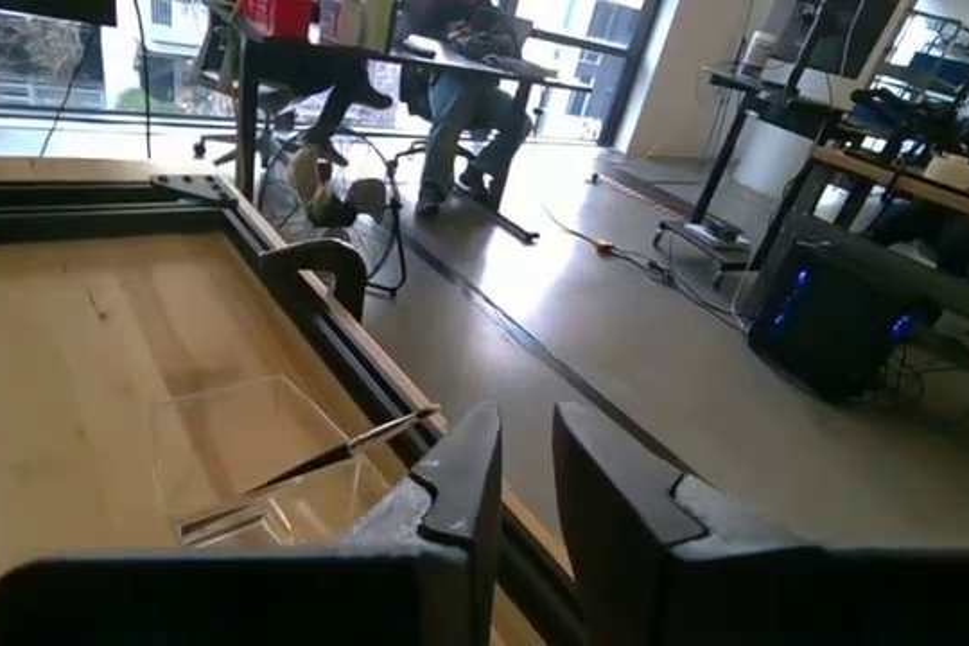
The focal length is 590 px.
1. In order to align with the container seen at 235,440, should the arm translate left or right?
left
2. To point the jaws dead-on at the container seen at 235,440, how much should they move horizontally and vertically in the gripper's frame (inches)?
5.6 in left; 4.5 in down
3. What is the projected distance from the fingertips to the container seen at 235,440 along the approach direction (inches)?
around 7.0 in
